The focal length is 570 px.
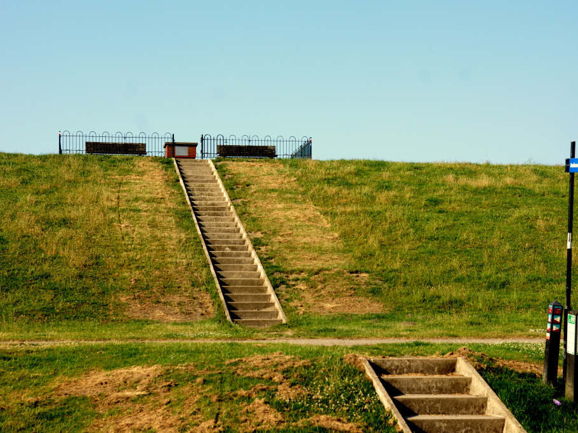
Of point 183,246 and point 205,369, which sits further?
point 183,246

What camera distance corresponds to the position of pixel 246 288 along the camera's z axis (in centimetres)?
1963

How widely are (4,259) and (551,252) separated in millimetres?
20459

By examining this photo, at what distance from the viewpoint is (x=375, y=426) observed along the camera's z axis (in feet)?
28.3

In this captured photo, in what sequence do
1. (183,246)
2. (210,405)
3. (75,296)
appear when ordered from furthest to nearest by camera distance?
(183,246) → (75,296) → (210,405)

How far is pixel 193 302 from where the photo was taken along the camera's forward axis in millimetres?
18456

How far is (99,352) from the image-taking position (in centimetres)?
1185

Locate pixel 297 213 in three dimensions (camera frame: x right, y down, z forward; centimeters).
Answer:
(39, -12, 2670)

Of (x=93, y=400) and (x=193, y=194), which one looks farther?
(x=193, y=194)

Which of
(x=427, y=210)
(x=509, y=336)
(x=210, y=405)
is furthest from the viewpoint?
(x=427, y=210)

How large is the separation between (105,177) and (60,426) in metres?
22.9

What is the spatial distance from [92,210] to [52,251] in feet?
14.1

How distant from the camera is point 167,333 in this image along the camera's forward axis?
1504 cm

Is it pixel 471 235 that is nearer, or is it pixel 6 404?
pixel 6 404

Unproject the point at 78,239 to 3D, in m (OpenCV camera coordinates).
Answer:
(-8.14, 0.91, 22.09)

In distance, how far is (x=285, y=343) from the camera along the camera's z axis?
13009 mm

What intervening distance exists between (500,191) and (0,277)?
2371cm

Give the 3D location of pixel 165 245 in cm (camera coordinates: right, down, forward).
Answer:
(-485, 115, 2251)

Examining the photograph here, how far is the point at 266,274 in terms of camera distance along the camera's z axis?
798 inches

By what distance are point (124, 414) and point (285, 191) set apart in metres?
21.2

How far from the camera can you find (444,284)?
65.6 ft

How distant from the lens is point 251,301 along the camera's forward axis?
18889 mm

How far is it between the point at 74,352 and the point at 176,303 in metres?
6.38
